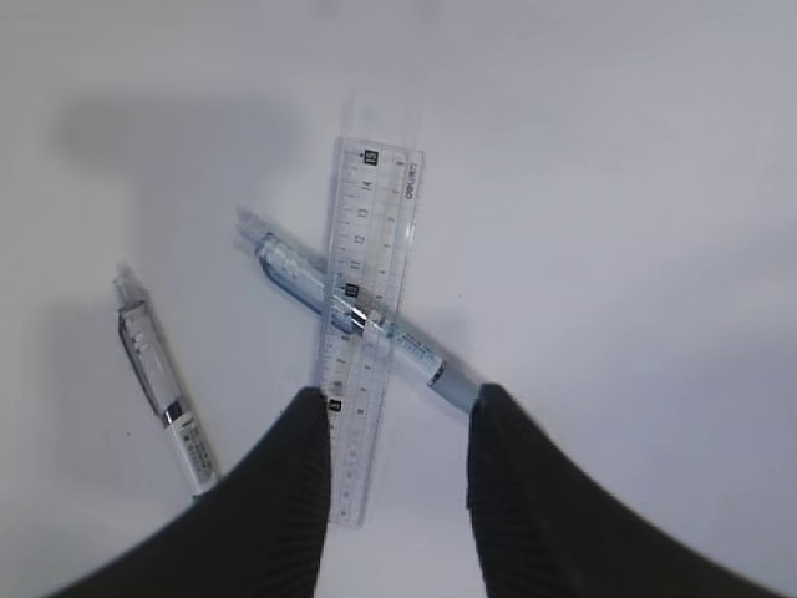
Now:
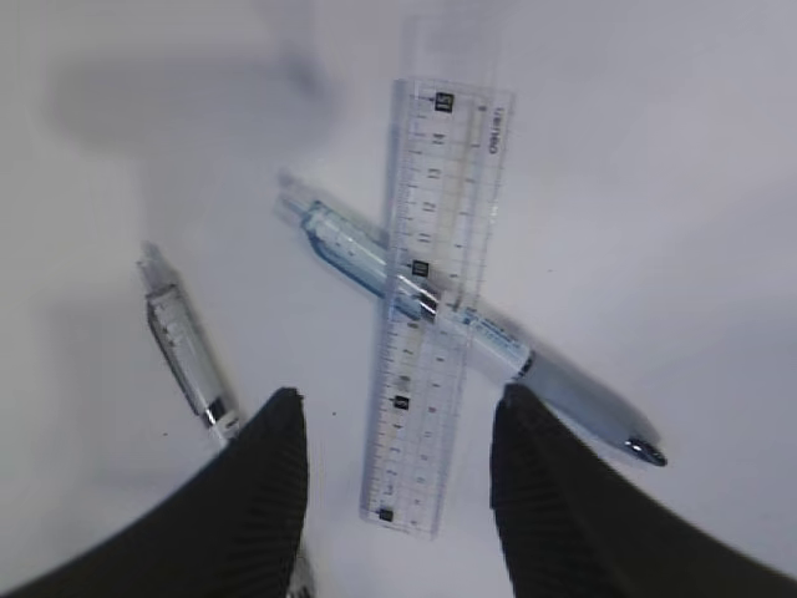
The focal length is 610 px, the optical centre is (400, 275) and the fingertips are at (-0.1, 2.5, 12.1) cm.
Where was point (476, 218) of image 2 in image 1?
[396, 250]
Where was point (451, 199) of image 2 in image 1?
[376, 234]
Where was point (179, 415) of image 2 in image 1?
[140, 417]
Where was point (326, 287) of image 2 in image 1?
[274, 305]
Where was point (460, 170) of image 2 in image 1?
[383, 210]
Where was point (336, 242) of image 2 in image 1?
[283, 267]
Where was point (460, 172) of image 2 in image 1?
[383, 212]
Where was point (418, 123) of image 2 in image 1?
[351, 173]
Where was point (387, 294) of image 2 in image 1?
[325, 311]
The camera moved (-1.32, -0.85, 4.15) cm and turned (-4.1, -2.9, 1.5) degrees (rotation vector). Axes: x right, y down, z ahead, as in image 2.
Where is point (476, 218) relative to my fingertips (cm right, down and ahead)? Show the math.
In image 1: (396, 250)
Lens distortion: small
With the camera's turn undone = (396, 250) rotated by (4.1, 2.9, -1.5) degrees = (426, 206)
Disparity in x = 426 - 476 = -50 px
Pixels from centre = 426 - 400 = 26 px
Depth = (focal length * move right - pixels from centre * move ahead) / disparity = (610 * (-1.32) - 26 * 4.15) / (-50) = (-805.2 - 107.9) / (-50) = -913.1 / (-50) = 18.3 cm
Right of the camera = (x - centre x) * depth / focal length = (476 - 400) * 18.3 / 610 = 2.3 cm
Down from the camera = (y - centre y) * depth / focal length = (218 - 275) * 18.3 / 610 = -1.7 cm
From the fingertips = (right, down, depth) - fingertips = (2.3, -1.7, 18.3) - (-0.1, 2.5, 12.1) = (2.4, -4.2, 6.2) cm
Would closing now pinch that exact spot? no
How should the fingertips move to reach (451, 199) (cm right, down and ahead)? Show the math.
In image 1: (376, 234)
Lens distortion: small
With the camera's turn undone = (376, 234) rotated by (4.1, 2.9, -1.5) degrees = (405, 190)
Disparity in x = 405 - 451 = -46 px
Pixels from centre = 405 - 400 = 5 px
Depth = (focal length * move right - pixels from centre * move ahead) / disparity = (610 * (-1.32) - 5 * 4.15) / (-46) = (-805.2 - 20.75) / (-46) = -825.95 / (-46) = 18.0 cm
Right of the camera = (x - centre x) * depth / focal length = (451 - 400) * 18.0 / 610 = 1.5 cm
Down from the camera = (y - centre y) * depth / focal length = (199 - 275) * 18.0 / 610 = -2.2 cm
From the fingertips = (right, down, depth) - fingertips = (1.5, -2.2, 18.0) - (-0.1, 2.5, 12.1) = (1.6, -4.7, 5.9) cm
Would closing now pinch that exact spot? no
